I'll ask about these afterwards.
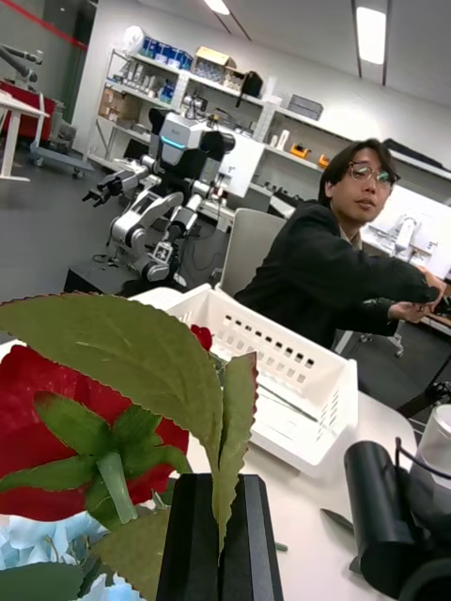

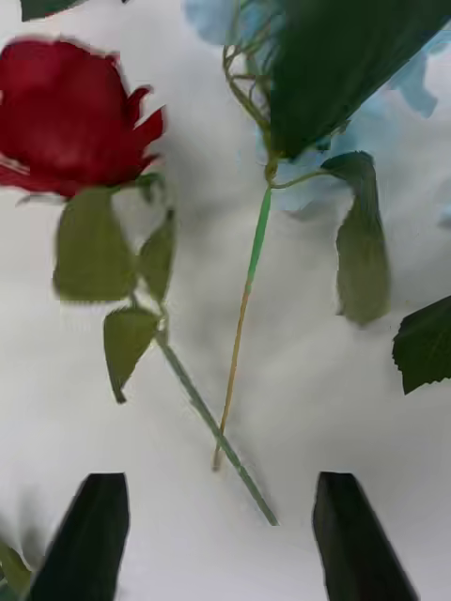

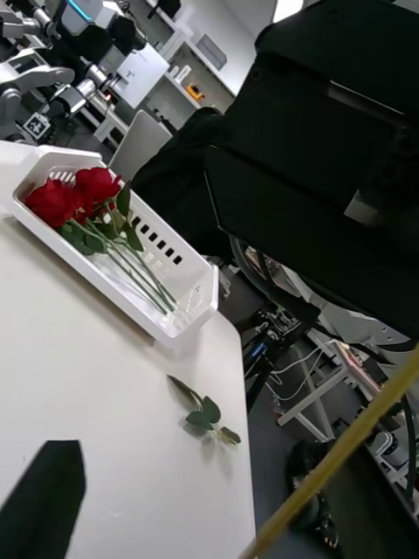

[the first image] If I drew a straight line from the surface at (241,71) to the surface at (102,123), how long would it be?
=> Around 254cm.
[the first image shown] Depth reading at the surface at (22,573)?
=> Around 24cm.
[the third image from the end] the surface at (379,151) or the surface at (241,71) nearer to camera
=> The surface at (379,151).
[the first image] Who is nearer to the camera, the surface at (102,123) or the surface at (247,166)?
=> The surface at (247,166).
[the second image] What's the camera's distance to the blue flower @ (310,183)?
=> Around 23cm.
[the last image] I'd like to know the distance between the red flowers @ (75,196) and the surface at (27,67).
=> Around 161cm.
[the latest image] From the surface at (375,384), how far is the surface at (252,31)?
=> Around 514cm.
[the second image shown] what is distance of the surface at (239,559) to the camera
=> Around 27cm.
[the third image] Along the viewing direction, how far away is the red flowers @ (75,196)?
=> Around 55cm.
